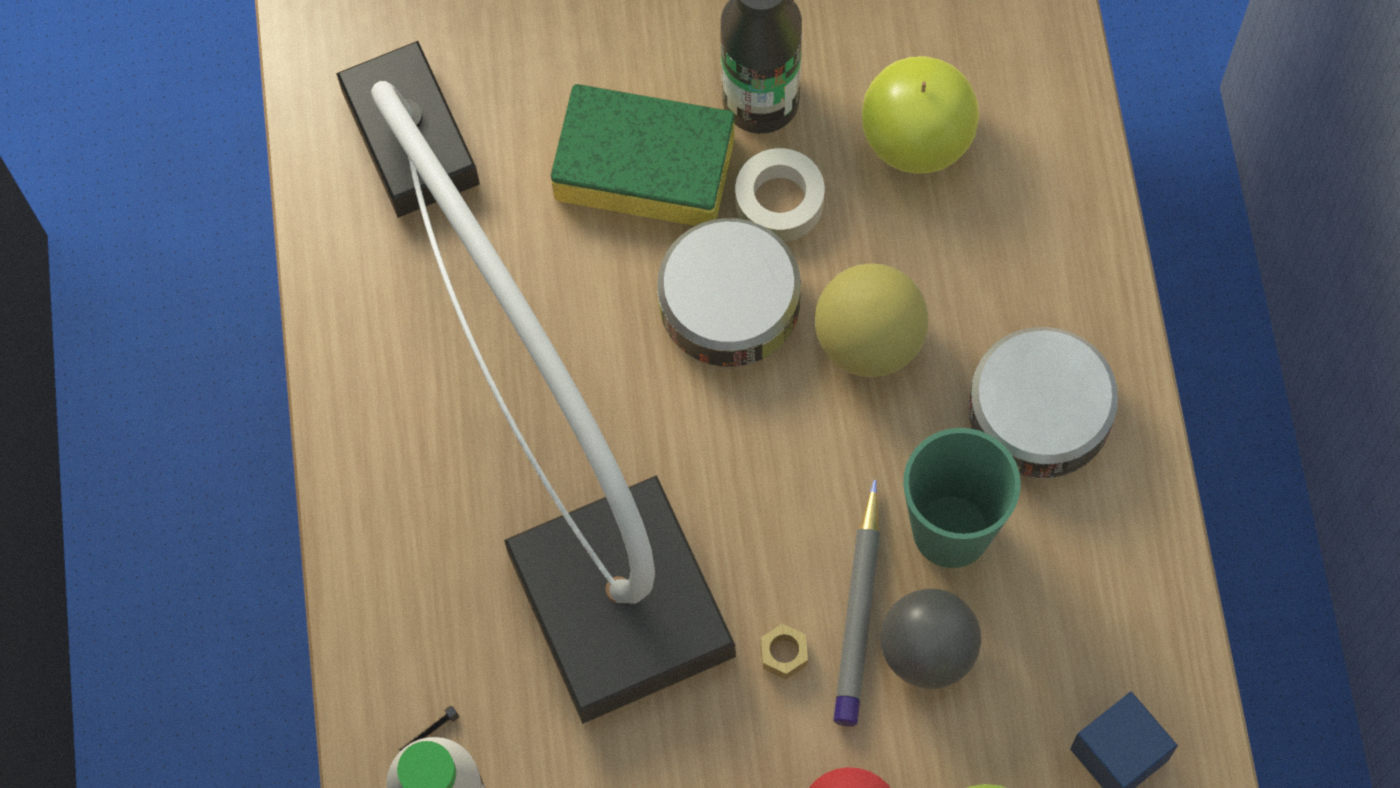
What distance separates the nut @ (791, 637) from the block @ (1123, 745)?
0.20 meters or so.
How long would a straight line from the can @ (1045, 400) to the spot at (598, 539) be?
About 0.27 meters.
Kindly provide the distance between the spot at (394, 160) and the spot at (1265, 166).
Looks like 0.89 meters.
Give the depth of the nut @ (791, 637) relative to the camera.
I'd estimate 1.60 meters.
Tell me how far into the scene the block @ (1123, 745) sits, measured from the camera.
It's about 1.54 meters away.
